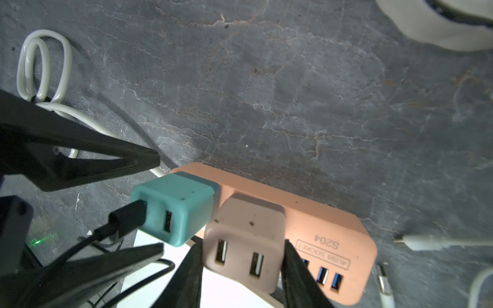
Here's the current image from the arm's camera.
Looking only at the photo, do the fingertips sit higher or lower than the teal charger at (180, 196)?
The fingertips are lower in the photo.
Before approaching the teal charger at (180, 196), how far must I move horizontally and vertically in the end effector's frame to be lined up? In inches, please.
The gripper should go 1.4 inches left and 0.9 inches up.
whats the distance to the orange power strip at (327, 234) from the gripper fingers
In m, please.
0.055 metres, roughly.
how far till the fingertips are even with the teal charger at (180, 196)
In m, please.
0.017 metres along the approach axis.
